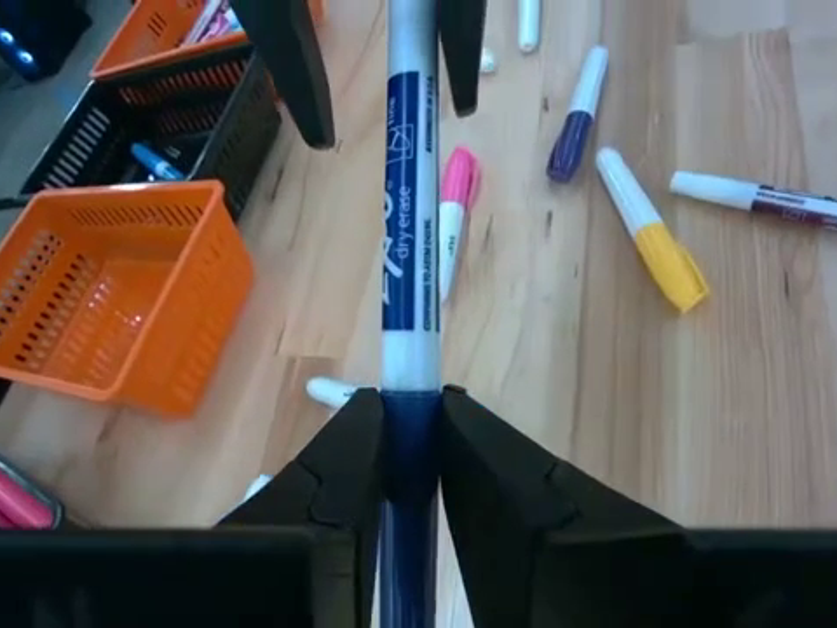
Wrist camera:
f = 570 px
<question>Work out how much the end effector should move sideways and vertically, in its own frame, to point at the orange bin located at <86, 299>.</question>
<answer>It's 183 mm left and 53 mm down.</answer>
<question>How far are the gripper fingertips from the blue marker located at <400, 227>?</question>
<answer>The gap is 36 mm.</answer>
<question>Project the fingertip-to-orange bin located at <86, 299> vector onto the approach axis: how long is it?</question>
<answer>239 mm more.</answer>
